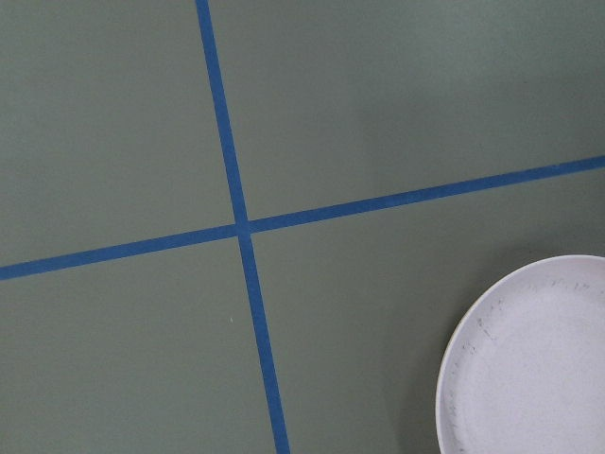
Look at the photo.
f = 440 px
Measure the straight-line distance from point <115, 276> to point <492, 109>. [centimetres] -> 33.5 cm
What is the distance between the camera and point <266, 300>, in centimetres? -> 34.2 cm
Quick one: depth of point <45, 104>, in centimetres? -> 34.3 cm
